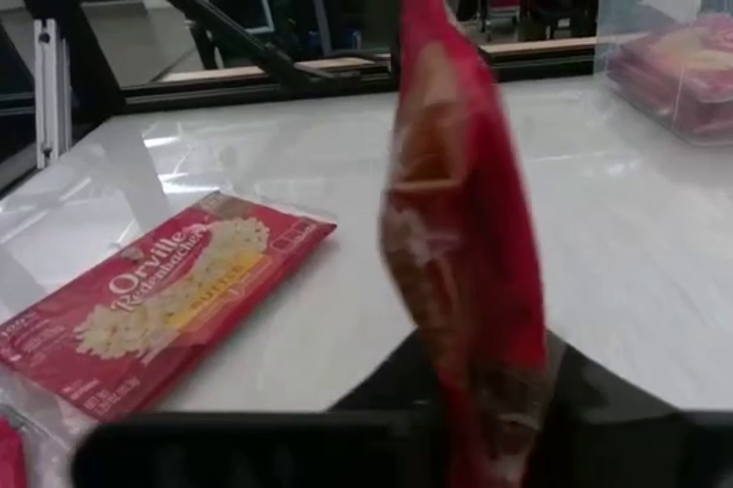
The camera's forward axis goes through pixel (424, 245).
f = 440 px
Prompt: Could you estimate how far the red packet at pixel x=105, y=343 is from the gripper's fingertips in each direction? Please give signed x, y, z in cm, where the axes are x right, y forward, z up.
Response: [-16.3, 9.7, -2.8]

